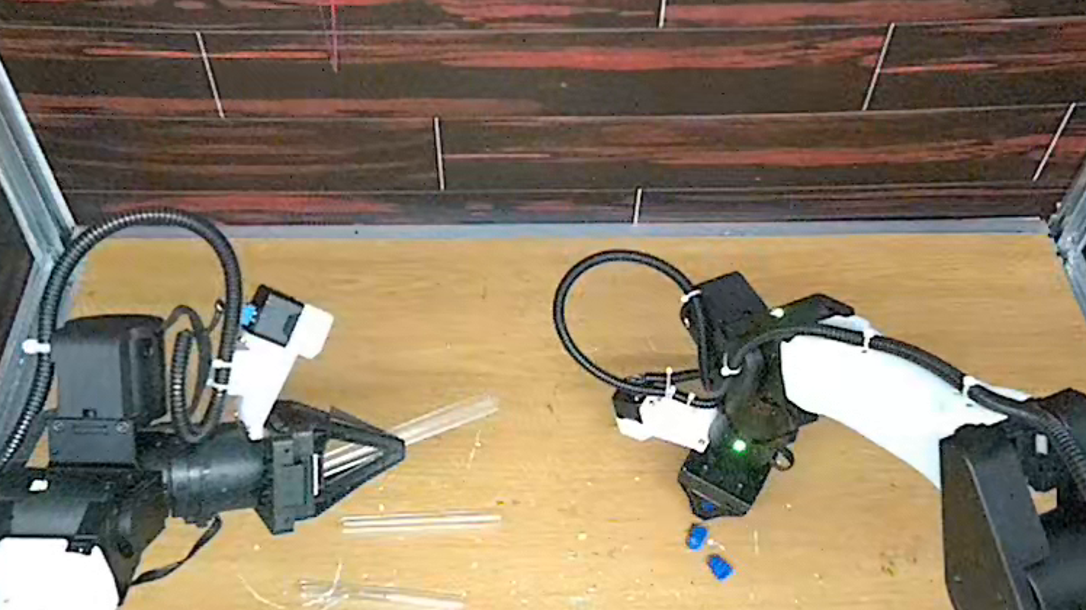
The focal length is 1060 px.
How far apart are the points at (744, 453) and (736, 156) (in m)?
0.390
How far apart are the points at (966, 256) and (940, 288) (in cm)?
5.3
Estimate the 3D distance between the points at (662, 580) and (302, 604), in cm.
31.9
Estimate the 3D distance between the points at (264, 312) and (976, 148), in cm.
85.3
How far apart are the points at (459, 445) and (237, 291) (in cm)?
43.6
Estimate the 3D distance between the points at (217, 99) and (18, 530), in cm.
66.0
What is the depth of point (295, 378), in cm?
66.9
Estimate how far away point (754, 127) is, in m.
1.124
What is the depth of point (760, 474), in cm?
89.5
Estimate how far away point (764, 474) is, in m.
0.896
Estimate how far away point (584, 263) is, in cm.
88.9
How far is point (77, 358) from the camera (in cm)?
60.1
